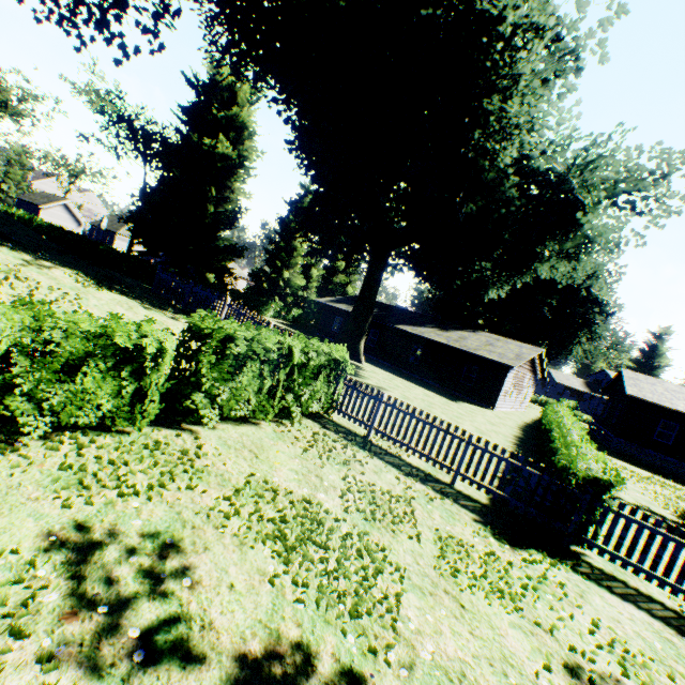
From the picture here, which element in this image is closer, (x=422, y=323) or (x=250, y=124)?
(x=422, y=323)

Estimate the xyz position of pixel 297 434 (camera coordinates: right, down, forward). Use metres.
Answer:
(-1.10, 2.22, 8.31)

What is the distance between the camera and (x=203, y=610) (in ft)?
10.8

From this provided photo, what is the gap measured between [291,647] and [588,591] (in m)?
5.61

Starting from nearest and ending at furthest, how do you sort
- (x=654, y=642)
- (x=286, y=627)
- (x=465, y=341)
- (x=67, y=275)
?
(x=286, y=627)
(x=654, y=642)
(x=67, y=275)
(x=465, y=341)

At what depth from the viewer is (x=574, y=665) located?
4184mm

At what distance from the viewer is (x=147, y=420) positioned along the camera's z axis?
589 centimetres

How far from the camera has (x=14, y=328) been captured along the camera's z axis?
4273 mm

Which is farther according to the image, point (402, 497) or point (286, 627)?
point (402, 497)

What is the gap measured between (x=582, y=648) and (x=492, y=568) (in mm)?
1321

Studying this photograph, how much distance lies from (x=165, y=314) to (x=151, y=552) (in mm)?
9614

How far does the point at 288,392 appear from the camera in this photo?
848 cm

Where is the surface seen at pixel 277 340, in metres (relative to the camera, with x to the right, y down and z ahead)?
(-1.59, -0.04, 8.41)

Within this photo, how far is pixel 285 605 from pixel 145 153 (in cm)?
4645

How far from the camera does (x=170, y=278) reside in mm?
15375

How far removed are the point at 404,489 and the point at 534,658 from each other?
11.1 ft

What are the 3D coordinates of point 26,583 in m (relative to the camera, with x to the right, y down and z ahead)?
(-2.75, 2.09, 2.97)

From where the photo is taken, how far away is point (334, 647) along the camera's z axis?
3.37 m

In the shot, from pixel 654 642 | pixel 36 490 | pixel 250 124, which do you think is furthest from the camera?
pixel 250 124

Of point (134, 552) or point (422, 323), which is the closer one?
point (134, 552)

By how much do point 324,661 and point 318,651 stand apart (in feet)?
0.35

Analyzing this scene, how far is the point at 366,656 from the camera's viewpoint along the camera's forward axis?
338 centimetres

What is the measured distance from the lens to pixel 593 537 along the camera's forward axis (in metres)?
7.12
